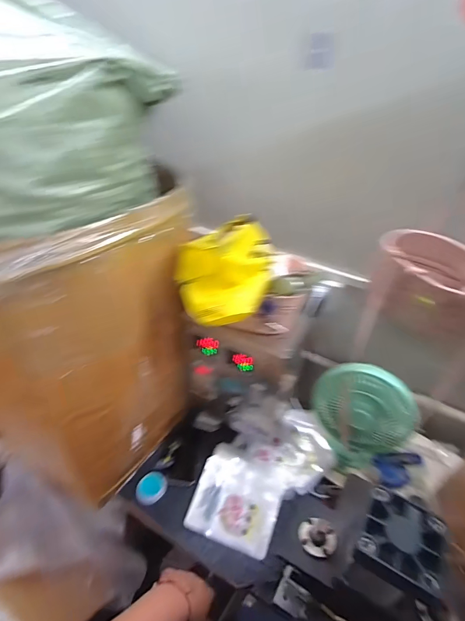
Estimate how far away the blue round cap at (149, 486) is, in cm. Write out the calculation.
Edges: (151, 471), (151, 505)
True size ≈ 8.1 cm
Apparent size = 505 − 471 = 34 px
Focal length ≈ 350 px
Depth = focal length × true size ÷ apparent size = 350 × 8.1 ÷ 34 = 83.4 cm
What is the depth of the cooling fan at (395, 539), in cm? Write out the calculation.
Edges: (356, 548), (443, 595)
True size ≈ 12.2 cm
Apparent size = √((443 − 356)² + (595 − 548)²) = 99 px
Depth = focal length × true size ÷ apparent size = 350 × 12.2 ÷ 99 = 43.1 cm
